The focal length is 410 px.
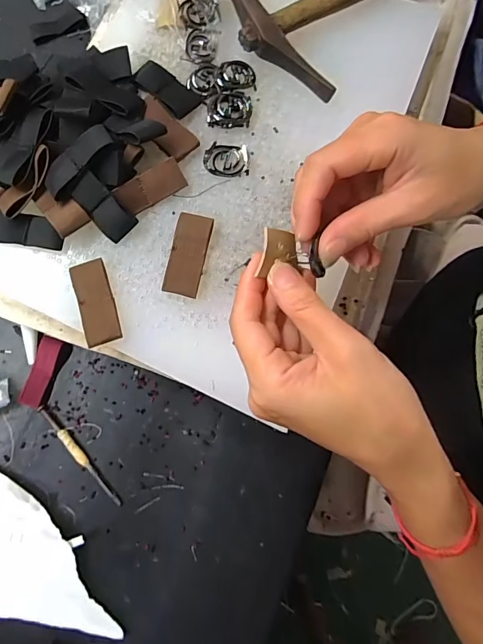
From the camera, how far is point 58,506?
1.039 feet

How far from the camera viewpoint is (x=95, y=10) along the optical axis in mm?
313

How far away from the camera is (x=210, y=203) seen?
0.989 feet

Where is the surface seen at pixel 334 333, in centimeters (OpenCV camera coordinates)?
(4.0, 0.2, 21.6)

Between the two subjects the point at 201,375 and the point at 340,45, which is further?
the point at 340,45

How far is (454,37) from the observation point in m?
0.359

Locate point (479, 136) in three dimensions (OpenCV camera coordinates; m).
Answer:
(0.122, -0.103, 0.234)

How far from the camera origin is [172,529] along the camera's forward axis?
32.6 cm

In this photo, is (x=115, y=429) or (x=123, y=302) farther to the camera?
(x=115, y=429)

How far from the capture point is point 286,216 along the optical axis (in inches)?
12.13

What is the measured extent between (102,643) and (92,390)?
16.5cm

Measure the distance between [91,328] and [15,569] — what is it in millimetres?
186

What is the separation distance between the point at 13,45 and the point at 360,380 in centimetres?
43.7

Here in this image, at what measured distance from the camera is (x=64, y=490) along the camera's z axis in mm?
319

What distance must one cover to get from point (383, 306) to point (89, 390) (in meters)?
0.238

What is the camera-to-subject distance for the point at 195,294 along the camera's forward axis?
0.951 ft

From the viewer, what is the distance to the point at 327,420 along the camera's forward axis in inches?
8.38

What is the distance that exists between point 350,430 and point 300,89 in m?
0.256

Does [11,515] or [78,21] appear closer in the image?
[11,515]

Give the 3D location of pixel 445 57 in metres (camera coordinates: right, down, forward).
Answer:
(0.170, -0.232, 0.358)

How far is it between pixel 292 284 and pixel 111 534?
23.3cm
